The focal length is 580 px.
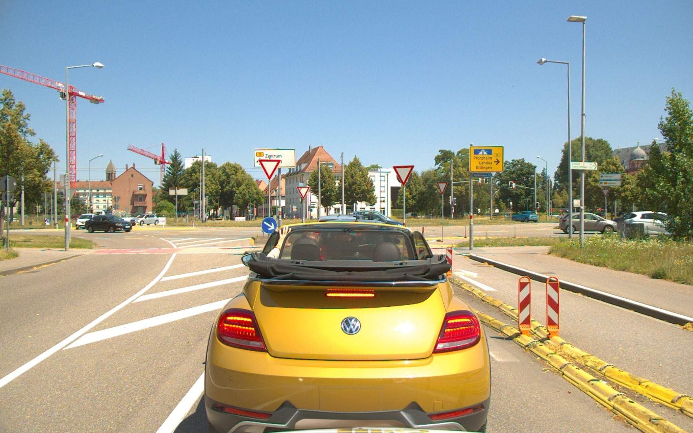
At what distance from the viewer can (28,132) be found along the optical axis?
36.2 metres

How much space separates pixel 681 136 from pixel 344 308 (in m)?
24.8

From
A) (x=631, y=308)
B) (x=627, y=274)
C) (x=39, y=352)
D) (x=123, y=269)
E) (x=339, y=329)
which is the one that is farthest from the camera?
(x=123, y=269)

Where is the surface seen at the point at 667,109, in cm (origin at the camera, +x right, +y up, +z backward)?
(1305, 409, -2416)

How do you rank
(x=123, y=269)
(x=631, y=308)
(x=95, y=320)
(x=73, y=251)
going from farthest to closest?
(x=73, y=251) > (x=123, y=269) > (x=631, y=308) > (x=95, y=320)

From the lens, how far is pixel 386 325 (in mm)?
3250

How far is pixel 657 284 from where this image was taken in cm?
1189

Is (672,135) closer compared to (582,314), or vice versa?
(582,314)

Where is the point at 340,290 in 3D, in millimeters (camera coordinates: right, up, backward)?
(-64, -428, -3364)

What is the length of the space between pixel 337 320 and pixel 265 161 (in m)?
18.3

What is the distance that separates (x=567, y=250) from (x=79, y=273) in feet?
50.9

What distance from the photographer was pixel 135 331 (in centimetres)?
778

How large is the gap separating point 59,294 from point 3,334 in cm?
428

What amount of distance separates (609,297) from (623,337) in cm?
358

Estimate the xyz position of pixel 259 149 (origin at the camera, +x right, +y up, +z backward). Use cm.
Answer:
(-404, 265, -2546)

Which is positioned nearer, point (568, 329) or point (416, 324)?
point (416, 324)

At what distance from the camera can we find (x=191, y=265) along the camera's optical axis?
59.3 feet

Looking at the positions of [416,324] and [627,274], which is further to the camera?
[627,274]

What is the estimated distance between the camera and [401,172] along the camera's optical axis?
21596mm

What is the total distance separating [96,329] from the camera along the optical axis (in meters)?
8.04

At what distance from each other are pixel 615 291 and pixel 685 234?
16.1 meters

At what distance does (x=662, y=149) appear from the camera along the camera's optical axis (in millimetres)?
24683

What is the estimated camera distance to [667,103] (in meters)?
23.9
